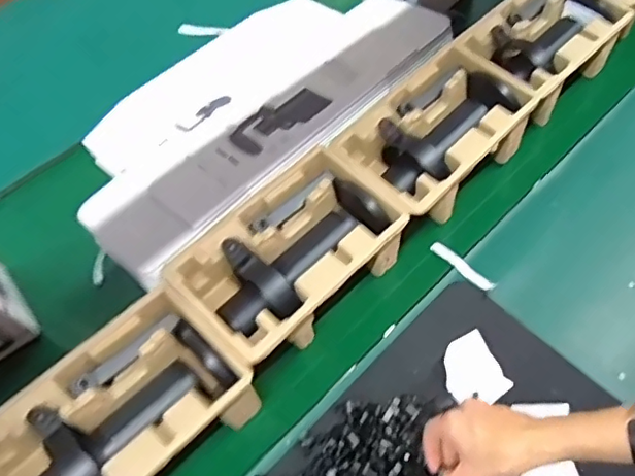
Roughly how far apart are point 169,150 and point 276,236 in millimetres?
189

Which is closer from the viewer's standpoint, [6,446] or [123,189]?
[6,446]

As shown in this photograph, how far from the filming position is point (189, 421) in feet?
1.817

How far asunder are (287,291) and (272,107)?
0.247 metres

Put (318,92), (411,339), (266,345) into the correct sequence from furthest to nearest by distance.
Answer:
(318,92), (411,339), (266,345)

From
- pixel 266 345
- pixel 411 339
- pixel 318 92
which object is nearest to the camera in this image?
pixel 266 345

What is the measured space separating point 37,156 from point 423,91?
2.057ft

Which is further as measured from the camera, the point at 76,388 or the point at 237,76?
the point at 237,76

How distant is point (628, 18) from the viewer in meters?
0.734

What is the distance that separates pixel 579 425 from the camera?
42.6 centimetres

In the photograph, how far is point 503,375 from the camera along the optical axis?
0.608m

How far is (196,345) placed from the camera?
1.948 feet

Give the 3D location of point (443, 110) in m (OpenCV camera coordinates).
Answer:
(0.163, -0.163, 0.725)

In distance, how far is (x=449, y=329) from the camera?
2.167ft

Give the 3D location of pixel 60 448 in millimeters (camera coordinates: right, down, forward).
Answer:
(-222, 188, 569)

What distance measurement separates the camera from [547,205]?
0.706 meters

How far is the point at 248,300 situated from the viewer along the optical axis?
24.67 inches

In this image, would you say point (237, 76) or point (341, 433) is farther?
point (237, 76)

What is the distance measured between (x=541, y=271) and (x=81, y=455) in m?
0.503

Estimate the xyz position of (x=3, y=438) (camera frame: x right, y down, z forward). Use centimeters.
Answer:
(-27.7, 18.1, 58.8)

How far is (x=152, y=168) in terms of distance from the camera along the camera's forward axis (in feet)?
2.373

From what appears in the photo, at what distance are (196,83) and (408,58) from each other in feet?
0.933

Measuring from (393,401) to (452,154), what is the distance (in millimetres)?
283
